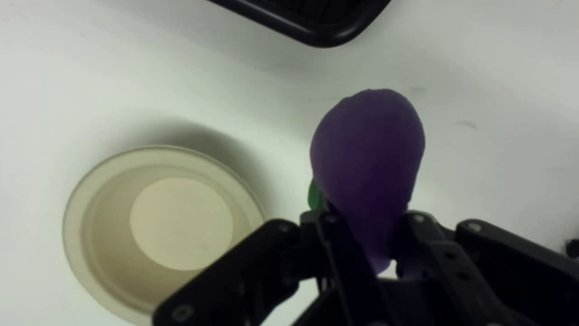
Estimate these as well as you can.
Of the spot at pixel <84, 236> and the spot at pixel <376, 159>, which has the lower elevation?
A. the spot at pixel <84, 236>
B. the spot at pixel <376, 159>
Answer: A
